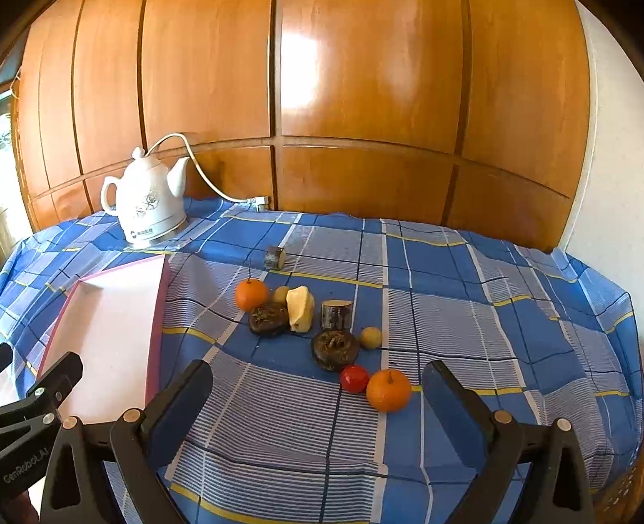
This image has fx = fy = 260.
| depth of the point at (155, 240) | 17.0 inches. |
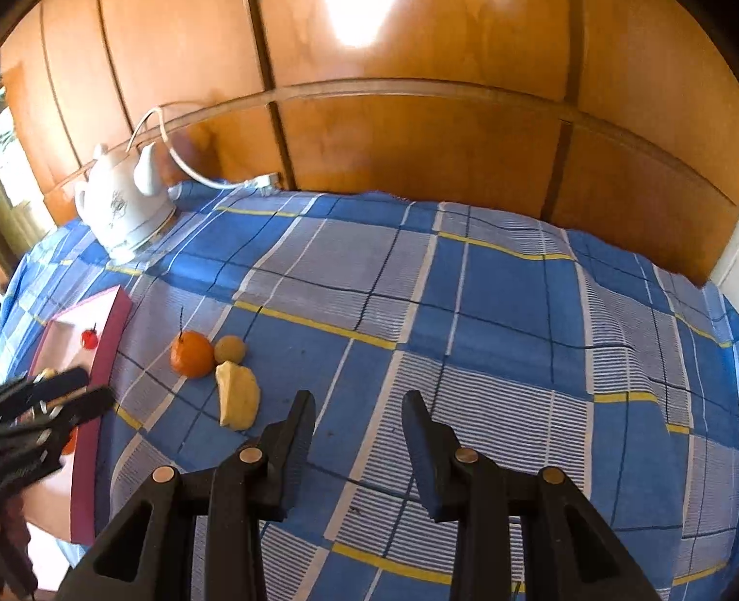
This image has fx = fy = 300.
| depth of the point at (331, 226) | 13.8 inches. |
